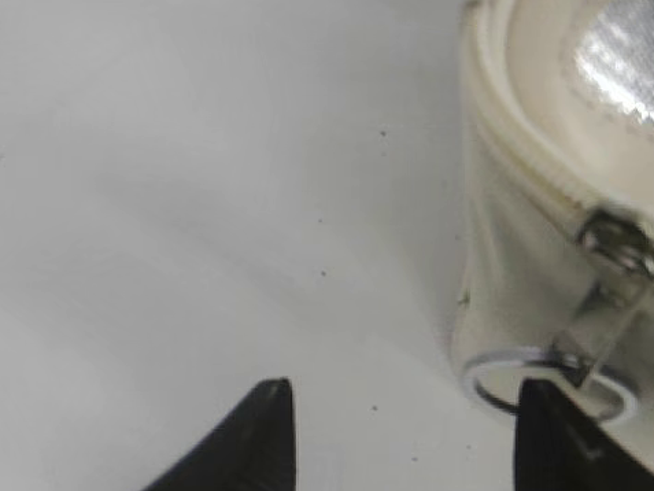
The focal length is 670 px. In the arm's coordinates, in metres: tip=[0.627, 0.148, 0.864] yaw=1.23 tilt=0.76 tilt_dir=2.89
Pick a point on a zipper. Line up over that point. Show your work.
Zipper: pixel (619, 240)
Where the gripper would land: (427, 480)
Offset right in the image ~ 0.035 m
Offset up in the image ~ 0.027 m
Image right, in the arm's axes = (cos(yaw), sin(yaw)) = (cos(1.23), sin(1.23)) = (0.334, 0.942)
Image up, in the arm's axes = (-sin(yaw), cos(yaw)) = (-0.942, 0.334)
Move = offset right * image right + offset up * image up = 0.035 * (0.334, 0.942) + 0.027 * (-0.942, 0.334) = (-0.014, 0.042) m
Goal = tip + move = (0.627, 0.148) + (-0.014, 0.042) = (0.613, 0.190) m
Length of the move = sqrt((-0.014)**2 + 0.042**2) = 0.044 m
Lined up to begin with (within 0.02 m)? 0.044 >= 0.02, so no
